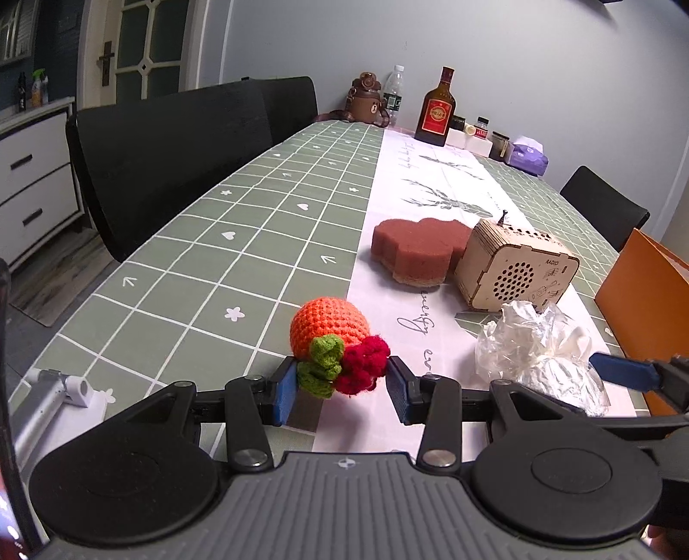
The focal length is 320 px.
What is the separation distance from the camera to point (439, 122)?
0.83 metres

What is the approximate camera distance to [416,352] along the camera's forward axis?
0.717 feet

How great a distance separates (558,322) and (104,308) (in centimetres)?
31.3

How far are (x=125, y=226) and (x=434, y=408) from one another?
30.0 centimetres

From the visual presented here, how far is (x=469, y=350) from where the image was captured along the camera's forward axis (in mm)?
229

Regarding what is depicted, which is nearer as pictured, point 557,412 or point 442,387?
point 557,412

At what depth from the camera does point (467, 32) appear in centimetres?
76.1

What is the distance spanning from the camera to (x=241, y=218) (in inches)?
12.53

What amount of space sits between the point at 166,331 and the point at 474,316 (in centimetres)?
24.1

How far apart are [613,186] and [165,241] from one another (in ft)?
4.97

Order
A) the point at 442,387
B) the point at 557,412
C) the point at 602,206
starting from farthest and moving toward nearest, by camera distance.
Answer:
the point at 602,206
the point at 442,387
the point at 557,412

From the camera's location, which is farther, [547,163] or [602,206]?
[547,163]

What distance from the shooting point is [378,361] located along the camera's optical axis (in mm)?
141

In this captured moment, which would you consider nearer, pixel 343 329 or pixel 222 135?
pixel 343 329

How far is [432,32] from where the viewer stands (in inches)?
30.90

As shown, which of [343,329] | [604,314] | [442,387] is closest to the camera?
[442,387]

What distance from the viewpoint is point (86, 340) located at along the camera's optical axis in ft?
0.54

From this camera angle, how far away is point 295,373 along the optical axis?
0.456 ft

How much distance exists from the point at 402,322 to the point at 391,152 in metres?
0.54

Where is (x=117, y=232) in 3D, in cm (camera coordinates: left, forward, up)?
(21.1, 23.9, 5.1)

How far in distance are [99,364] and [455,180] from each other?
0.63 metres

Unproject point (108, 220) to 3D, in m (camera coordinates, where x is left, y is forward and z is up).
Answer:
(0.213, 0.227, 0.060)

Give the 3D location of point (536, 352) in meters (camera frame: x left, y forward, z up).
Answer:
(-0.111, 0.162, -0.038)
